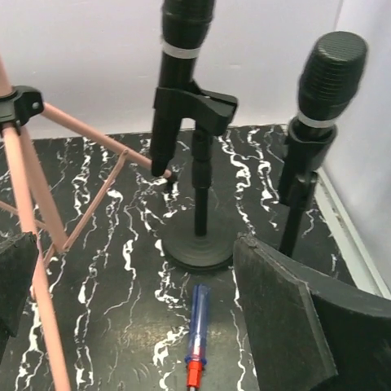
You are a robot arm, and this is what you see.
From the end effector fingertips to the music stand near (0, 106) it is 217 mm.
